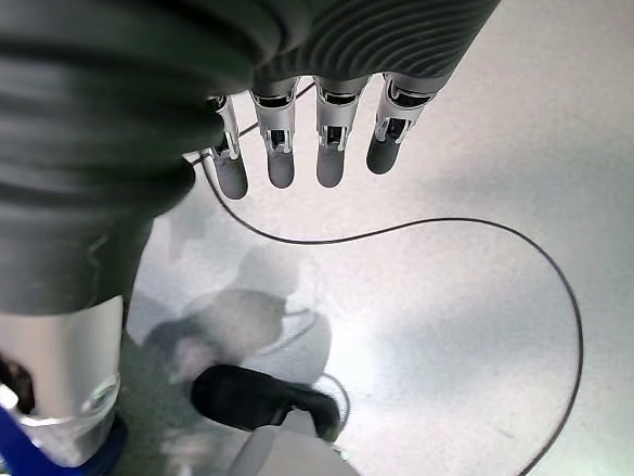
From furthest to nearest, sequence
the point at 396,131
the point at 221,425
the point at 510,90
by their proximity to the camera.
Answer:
the point at 510,90 → the point at 221,425 → the point at 396,131

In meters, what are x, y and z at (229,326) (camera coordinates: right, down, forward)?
(-0.129, 0.131, 0.493)

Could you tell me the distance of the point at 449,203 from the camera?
0.55 metres

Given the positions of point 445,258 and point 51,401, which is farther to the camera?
point 445,258

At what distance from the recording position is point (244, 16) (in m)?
0.05

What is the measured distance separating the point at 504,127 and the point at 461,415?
1.466ft

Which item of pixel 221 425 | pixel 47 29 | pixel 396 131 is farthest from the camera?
pixel 221 425

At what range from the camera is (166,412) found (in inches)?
17.98

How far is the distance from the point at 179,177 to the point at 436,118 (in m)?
0.58

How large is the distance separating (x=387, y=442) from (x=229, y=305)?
29.9 cm

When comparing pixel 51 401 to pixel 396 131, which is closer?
pixel 51 401

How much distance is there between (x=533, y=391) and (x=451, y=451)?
14.7cm

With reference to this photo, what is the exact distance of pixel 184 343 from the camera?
480 mm

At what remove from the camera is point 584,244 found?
54.7 centimetres

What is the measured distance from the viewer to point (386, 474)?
1.535 feet

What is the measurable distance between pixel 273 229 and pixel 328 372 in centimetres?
22.8

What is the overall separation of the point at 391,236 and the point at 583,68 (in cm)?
43.3

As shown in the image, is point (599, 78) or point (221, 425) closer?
point (221, 425)

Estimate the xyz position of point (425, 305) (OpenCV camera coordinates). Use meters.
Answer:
(0.161, 0.100, 0.516)

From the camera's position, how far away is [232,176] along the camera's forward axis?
19.0 cm

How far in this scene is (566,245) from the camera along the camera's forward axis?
545 millimetres

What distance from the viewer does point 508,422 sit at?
493 mm

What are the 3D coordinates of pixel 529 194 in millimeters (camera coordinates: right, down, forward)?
(327, -66, 558)
